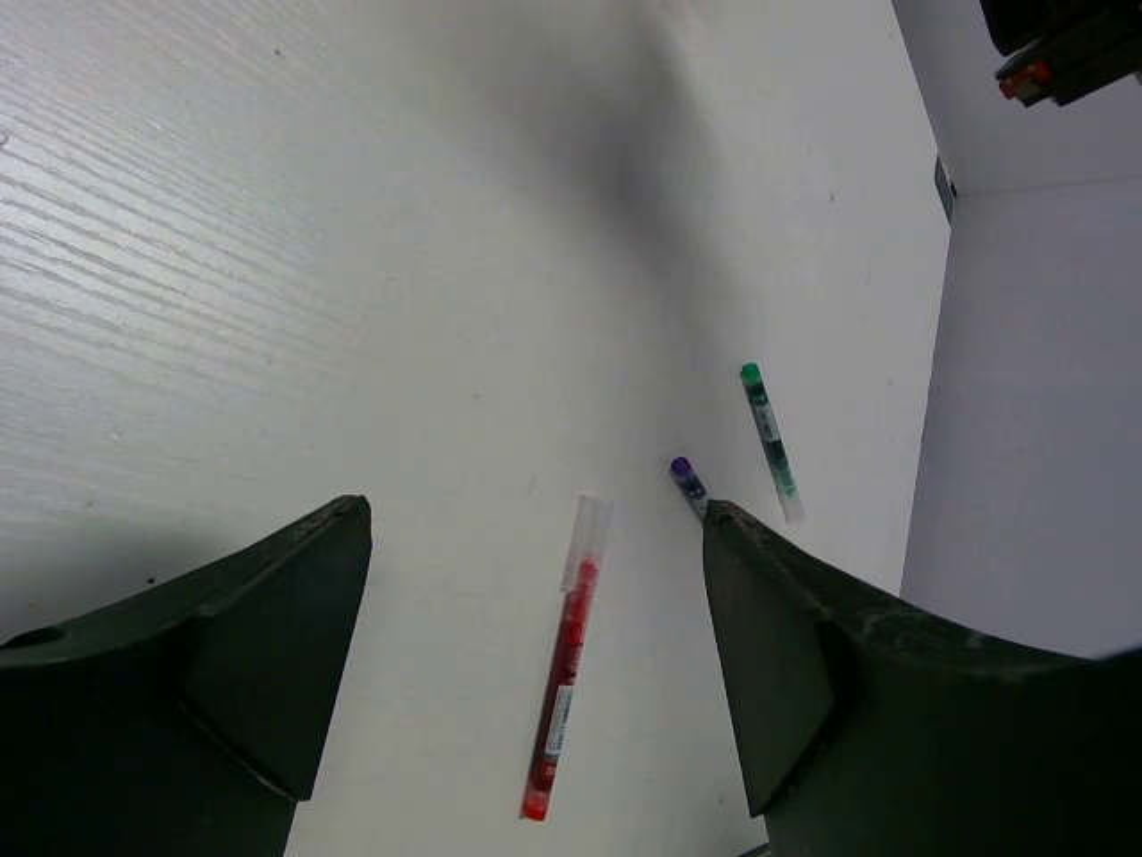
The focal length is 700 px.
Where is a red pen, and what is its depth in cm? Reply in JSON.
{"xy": [593, 518], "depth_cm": 32.2}
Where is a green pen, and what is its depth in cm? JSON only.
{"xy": [752, 375], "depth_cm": 43.1}
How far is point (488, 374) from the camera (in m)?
0.266
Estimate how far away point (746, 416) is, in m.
0.438
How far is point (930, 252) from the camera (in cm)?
77.1
